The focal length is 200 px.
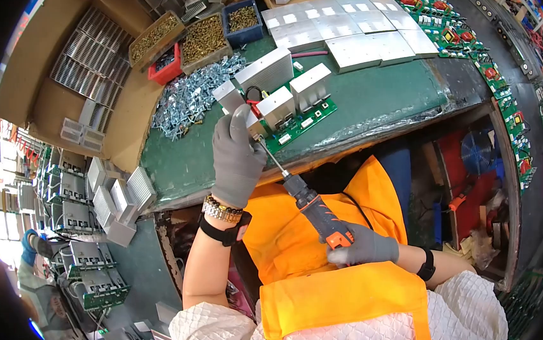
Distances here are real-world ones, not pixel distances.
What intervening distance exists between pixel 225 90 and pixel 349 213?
397mm

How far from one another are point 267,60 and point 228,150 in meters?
0.171

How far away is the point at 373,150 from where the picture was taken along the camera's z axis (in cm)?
100.0

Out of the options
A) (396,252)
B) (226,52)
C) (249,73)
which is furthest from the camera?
(226,52)

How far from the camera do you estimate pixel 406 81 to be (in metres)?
0.333

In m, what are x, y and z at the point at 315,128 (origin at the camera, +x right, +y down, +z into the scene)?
(0.084, -0.078, 0.362)

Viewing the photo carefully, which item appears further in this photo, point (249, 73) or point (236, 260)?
point (236, 260)

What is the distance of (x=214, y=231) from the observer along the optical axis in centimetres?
30.4

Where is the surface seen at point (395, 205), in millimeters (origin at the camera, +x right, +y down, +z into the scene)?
(305, 91, 409)

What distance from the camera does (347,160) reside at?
890 millimetres

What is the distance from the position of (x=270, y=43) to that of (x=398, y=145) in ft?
3.392

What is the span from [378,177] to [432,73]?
0.313 m

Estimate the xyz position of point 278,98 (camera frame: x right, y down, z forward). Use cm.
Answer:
(1.1, -11.1, 29.1)

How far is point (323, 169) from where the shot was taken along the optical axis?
0.908 metres

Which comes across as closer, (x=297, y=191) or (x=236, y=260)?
(x=297, y=191)

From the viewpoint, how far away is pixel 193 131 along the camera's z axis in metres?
0.410

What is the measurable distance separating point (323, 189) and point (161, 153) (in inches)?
29.22

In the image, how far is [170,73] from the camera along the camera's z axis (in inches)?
16.04

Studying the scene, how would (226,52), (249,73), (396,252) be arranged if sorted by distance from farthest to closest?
(226,52), (249,73), (396,252)

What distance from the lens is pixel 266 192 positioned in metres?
0.506

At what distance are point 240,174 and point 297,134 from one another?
0.142 m

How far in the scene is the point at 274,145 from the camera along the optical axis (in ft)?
1.206

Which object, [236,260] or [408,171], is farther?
[236,260]
